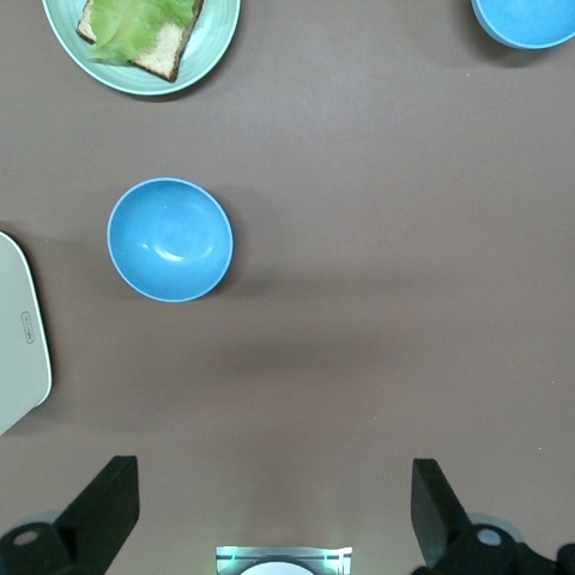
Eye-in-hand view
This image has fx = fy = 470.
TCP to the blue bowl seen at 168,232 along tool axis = 38 centimeters
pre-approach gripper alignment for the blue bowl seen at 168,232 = left: 15 centimeters, then up: 10 centimeters
